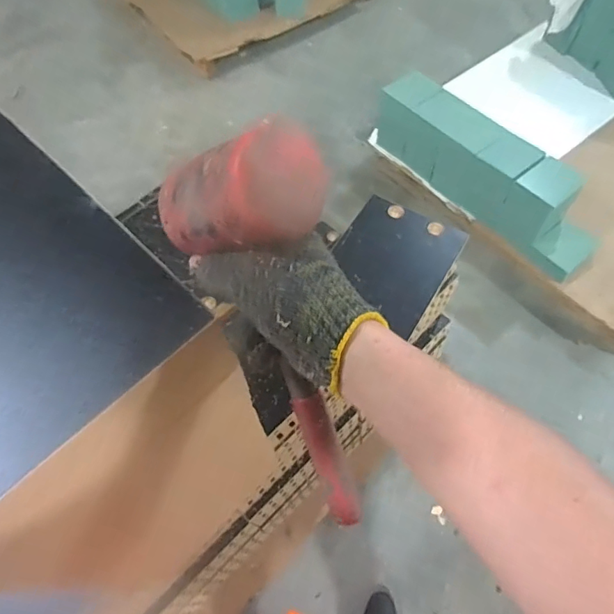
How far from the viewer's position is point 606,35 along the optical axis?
6.240 feet

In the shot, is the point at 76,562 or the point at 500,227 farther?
the point at 500,227

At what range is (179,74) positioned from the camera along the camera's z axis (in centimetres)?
225.2

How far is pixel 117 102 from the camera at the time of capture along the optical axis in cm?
223.1

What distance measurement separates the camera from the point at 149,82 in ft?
7.348

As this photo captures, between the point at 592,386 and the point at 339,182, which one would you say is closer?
the point at 592,386

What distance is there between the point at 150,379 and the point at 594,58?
2401mm

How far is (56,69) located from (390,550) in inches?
101.02

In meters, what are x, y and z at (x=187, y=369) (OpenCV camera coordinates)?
(-0.086, 0.045, 0.339)

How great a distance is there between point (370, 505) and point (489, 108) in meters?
1.593

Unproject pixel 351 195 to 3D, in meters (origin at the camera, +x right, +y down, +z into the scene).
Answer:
(0.185, -0.468, 1.967)

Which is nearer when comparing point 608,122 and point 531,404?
point 531,404

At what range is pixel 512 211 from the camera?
1.568 m

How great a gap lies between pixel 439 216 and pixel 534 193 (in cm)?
38.3

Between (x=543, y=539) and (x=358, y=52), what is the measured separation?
2775mm

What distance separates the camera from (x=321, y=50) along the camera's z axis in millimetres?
2465

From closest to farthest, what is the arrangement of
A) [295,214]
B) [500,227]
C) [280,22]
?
1. [295,214]
2. [500,227]
3. [280,22]

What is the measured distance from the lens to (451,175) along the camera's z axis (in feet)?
5.529

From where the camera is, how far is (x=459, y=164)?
5.422ft

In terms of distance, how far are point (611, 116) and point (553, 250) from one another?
0.814 metres

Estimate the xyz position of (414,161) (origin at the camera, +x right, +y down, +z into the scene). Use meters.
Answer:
(0.409, -0.555, 1.788)

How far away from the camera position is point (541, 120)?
1897 millimetres

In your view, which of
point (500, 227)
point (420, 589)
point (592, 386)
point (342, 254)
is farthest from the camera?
point (500, 227)
